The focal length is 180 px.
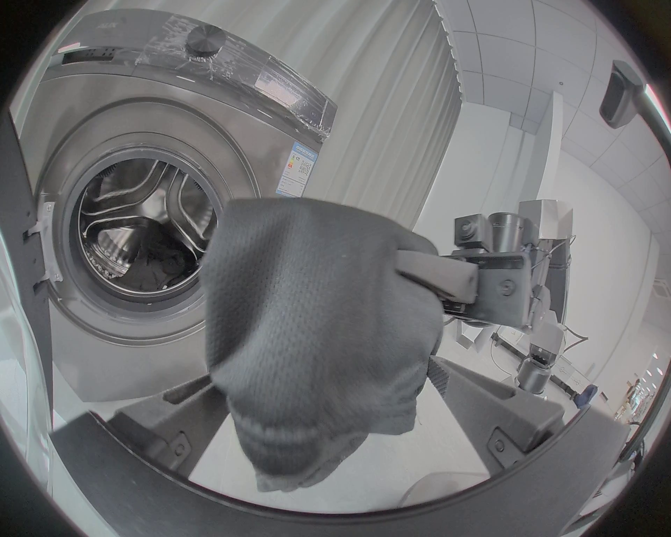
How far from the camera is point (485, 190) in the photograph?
179.2 cm

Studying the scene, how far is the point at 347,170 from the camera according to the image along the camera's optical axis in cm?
100.3

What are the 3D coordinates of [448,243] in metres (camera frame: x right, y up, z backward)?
(1.473, 0.323, -2.122)

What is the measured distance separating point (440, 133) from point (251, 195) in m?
2.335

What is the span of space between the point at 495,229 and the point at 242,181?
1.268 ft

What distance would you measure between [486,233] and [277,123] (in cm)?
35.2

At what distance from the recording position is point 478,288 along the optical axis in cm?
10.7

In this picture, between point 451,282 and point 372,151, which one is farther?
point 372,151

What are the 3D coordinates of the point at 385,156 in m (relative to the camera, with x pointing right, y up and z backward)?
(0.366, 0.811, -1.161)

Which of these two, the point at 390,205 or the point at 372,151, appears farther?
the point at 390,205

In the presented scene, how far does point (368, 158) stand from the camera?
1.062m

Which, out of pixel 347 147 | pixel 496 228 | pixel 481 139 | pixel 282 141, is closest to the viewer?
pixel 496 228

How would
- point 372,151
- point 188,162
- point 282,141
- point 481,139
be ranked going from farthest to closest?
point 481,139, point 372,151, point 282,141, point 188,162

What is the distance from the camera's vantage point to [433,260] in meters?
0.095

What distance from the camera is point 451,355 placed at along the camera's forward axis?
121.6cm

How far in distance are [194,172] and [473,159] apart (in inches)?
113.70

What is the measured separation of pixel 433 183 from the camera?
84.76 inches

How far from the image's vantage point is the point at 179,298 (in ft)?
1.034

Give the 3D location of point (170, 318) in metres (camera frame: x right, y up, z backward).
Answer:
(-0.349, -0.107, -0.294)

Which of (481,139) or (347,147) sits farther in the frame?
(481,139)

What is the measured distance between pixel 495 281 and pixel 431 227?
250.6cm

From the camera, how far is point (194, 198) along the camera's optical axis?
44.5cm

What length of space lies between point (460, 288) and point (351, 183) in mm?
1122
